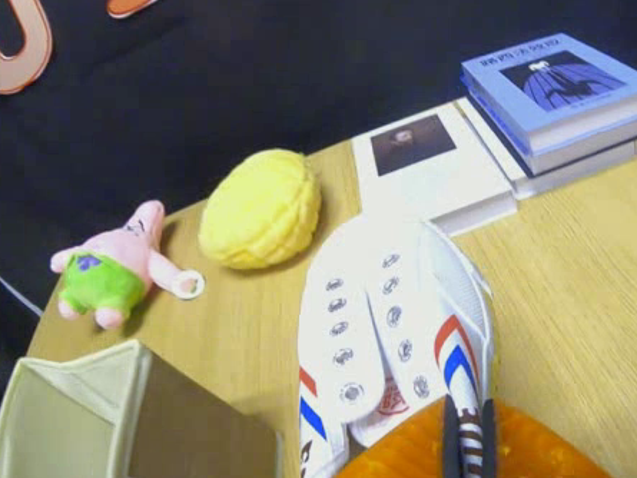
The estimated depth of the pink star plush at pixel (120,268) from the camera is 0.604 m.
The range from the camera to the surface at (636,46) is 0.661 m.
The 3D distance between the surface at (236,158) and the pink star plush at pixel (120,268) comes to 0.364 m.
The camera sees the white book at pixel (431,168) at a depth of 0.522 m.
